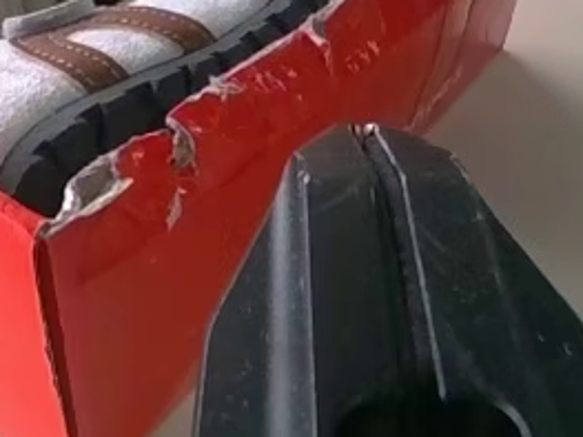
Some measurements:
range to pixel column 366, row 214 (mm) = 75
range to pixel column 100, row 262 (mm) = 137
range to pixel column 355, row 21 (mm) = 177
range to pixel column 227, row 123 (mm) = 152
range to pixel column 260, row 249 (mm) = 79
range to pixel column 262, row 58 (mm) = 159
